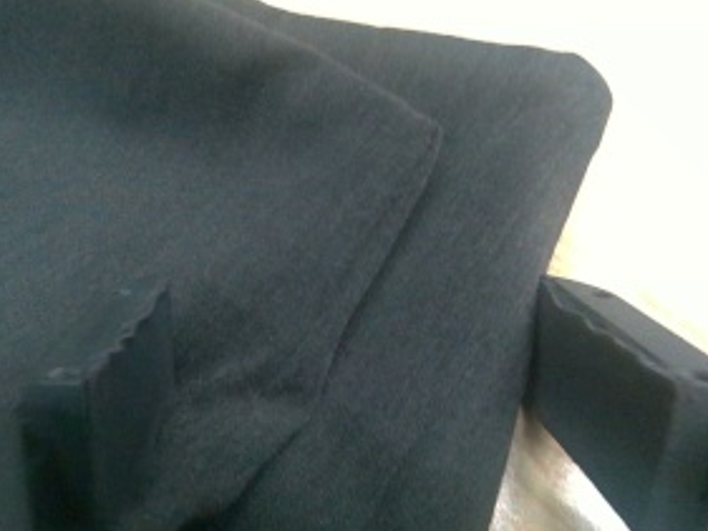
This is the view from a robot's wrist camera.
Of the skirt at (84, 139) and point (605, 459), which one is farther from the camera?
The skirt at (84, 139).
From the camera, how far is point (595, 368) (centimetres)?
About 8 centimetres.
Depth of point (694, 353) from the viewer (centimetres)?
About 7 centimetres.
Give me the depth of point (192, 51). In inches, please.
About 5 inches.
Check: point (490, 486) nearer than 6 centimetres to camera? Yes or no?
No.
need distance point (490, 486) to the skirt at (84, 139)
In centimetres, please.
About 12 centimetres.
